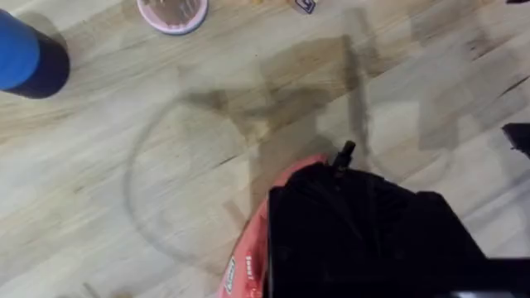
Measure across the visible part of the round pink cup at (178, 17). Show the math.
Actual span: about 6.9 cm
Edges: (144, 17), (204, 17)
Apparent span = 204 - 144 = 60 px
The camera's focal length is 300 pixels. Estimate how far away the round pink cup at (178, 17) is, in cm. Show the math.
Depth = focal length * actual span / apparent span = 300 * 6.9 / 60 = 34.5 cm
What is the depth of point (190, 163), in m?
0.37
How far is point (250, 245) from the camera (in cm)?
31.5
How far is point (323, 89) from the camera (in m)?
0.39
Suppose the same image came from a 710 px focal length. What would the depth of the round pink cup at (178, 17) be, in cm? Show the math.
Depth = focal length * actual span / apparent span = 710 * 6.9 / 60 = 81.7 cm
